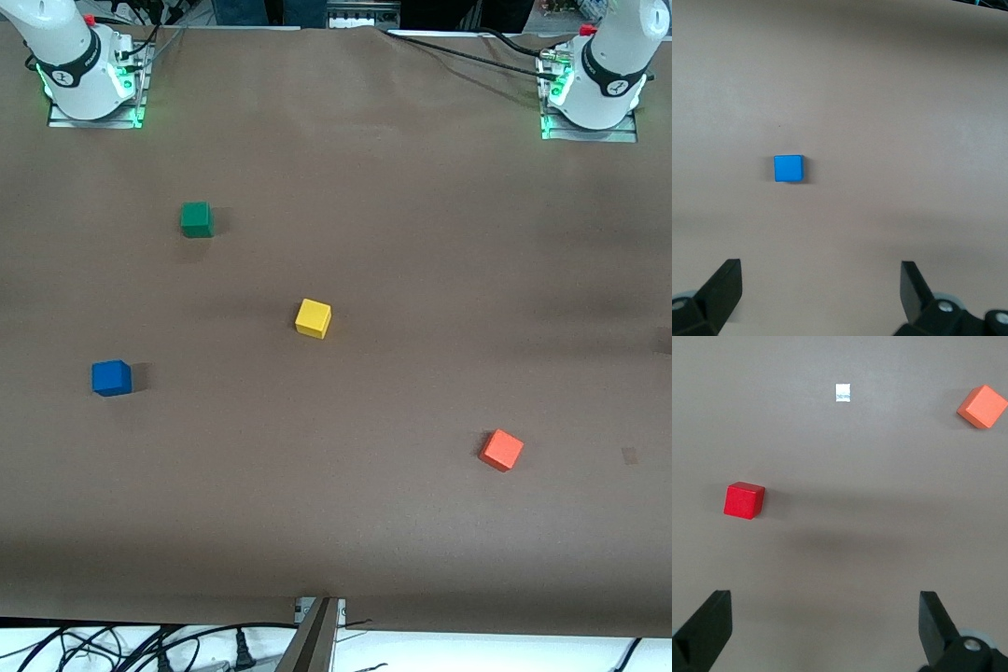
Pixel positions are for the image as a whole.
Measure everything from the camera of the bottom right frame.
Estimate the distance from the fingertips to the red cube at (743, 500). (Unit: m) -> 0.397m from the fingertips.
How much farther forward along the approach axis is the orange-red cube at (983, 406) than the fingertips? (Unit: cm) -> About 34.3cm, forward only.
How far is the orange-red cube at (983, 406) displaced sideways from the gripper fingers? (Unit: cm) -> Should be 22.2cm right.
